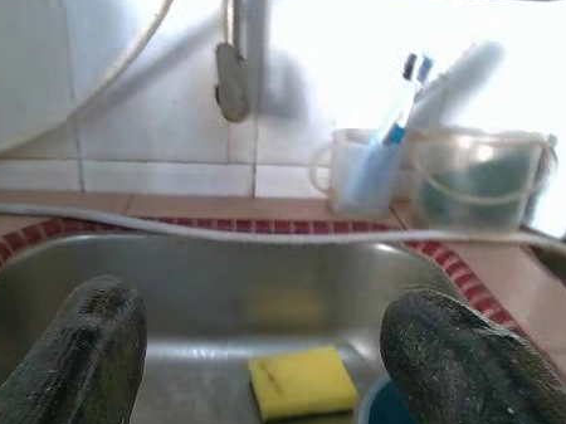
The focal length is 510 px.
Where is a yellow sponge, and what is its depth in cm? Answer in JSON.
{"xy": [302, 384], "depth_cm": 49.4}
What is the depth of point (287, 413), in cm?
47.6
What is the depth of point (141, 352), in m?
0.102
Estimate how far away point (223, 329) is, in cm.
54.3
